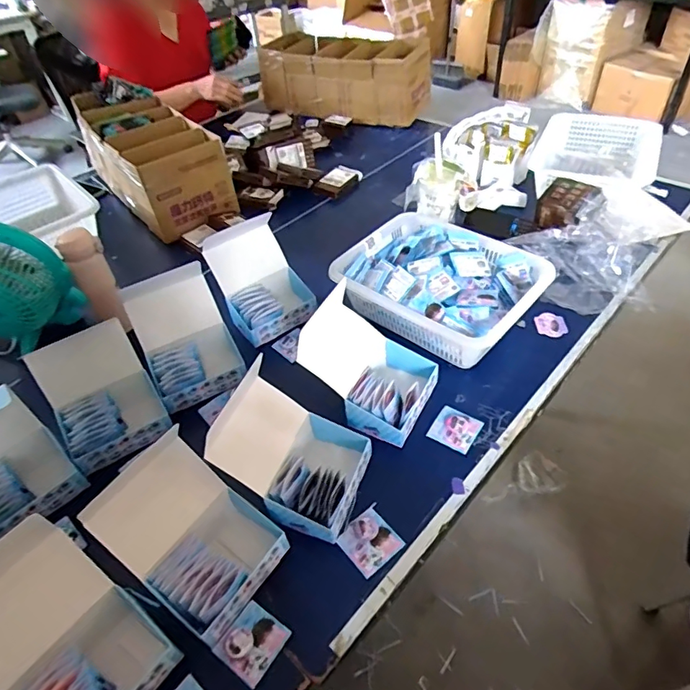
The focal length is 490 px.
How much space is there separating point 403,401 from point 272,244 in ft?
1.417

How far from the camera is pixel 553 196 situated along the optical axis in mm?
1089

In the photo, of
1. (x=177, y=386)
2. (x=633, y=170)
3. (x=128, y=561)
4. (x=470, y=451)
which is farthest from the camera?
(x=633, y=170)

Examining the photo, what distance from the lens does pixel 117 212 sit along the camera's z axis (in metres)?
1.400

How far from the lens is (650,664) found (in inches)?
44.06

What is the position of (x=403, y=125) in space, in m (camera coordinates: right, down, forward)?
(0.200, -0.752, 1.666)

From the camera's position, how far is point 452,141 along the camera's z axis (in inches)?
52.71

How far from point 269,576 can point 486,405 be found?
16.54 inches

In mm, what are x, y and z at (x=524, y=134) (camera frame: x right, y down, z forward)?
(460, -541, 1252)

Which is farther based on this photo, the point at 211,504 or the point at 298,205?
the point at 298,205

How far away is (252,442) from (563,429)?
122.3 cm

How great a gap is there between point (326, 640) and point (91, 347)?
0.526 m

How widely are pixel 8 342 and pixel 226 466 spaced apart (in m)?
0.637

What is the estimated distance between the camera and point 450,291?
874mm

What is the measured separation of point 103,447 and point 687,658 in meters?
1.326

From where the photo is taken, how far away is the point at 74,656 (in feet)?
1.747

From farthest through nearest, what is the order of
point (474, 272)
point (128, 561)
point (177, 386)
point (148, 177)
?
point (148, 177) > point (474, 272) > point (177, 386) > point (128, 561)

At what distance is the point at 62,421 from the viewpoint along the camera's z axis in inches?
29.91

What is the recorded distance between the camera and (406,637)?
123.9 cm

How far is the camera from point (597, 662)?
3.761 ft

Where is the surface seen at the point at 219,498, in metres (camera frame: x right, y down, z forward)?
(-0.166, 0.203, 0.643)

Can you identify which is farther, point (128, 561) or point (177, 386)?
point (177, 386)

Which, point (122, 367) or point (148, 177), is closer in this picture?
point (122, 367)
